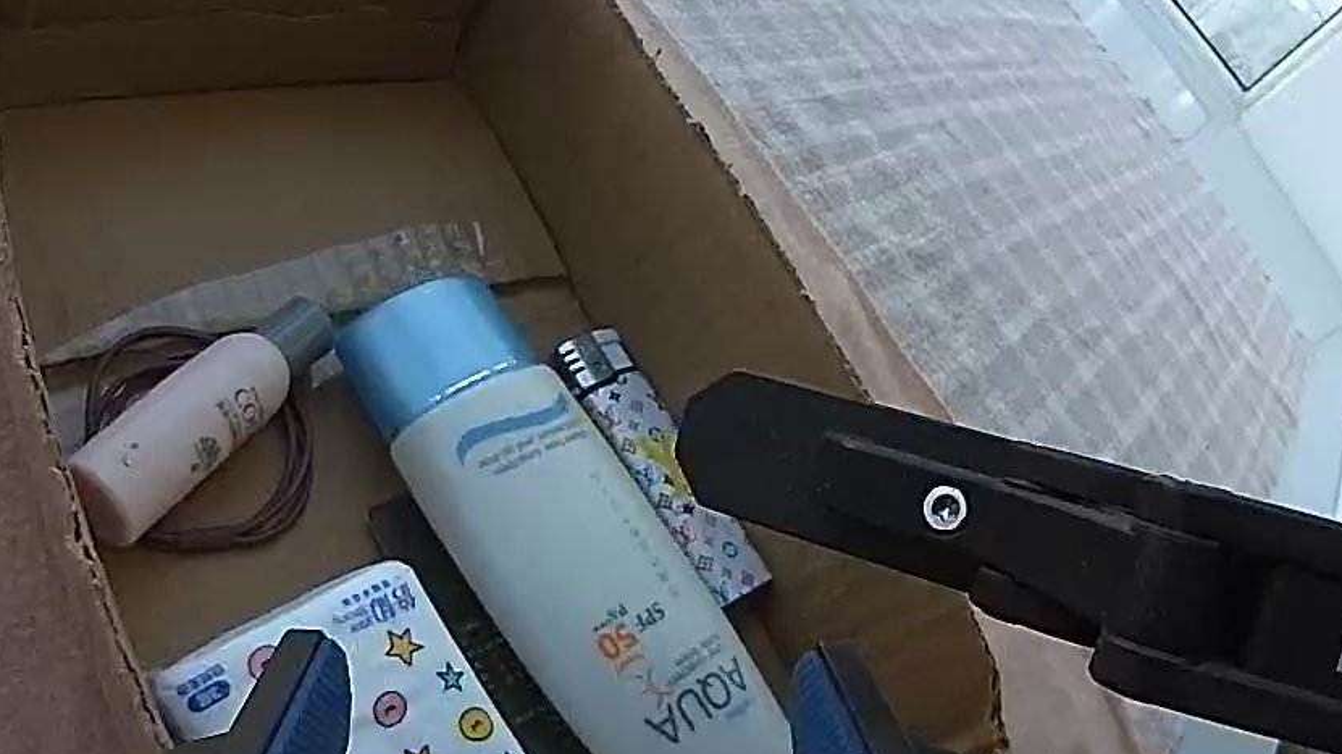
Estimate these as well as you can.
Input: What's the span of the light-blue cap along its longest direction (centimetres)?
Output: 3.9
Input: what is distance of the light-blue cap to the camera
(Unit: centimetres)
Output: 22.0
